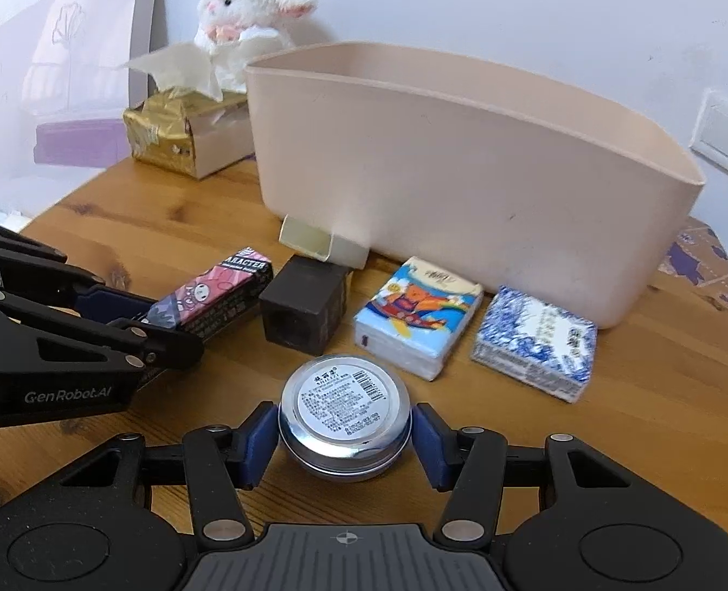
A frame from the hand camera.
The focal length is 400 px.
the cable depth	not in the image
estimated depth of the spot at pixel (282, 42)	39.0 cm
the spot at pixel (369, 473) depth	12.6 cm
